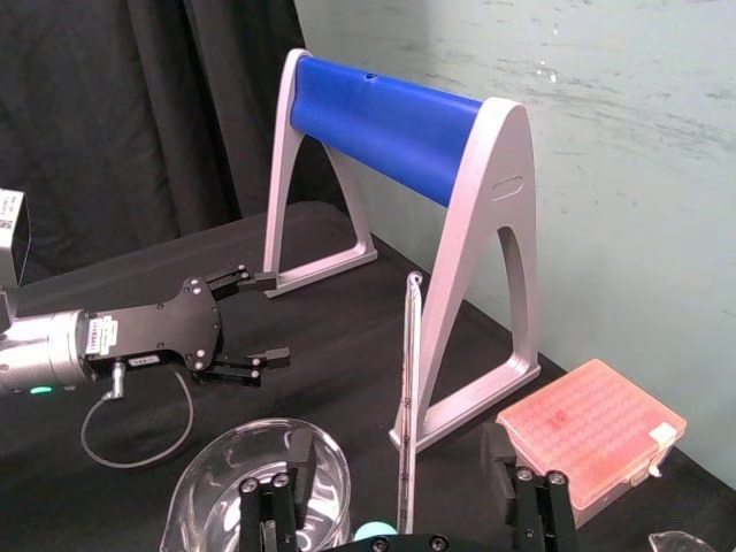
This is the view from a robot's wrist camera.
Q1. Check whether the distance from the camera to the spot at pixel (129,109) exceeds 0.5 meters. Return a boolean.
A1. true

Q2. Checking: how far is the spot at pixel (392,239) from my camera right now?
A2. The depth is 123 centimeters.

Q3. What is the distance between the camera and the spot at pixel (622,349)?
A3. Somewhere near 71 centimeters.

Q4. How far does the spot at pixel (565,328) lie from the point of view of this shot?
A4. I'd say 80 centimeters.

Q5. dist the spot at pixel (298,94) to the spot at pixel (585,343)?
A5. Best guess: 61 centimeters.

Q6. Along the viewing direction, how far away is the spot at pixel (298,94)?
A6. It's about 46 centimeters away.

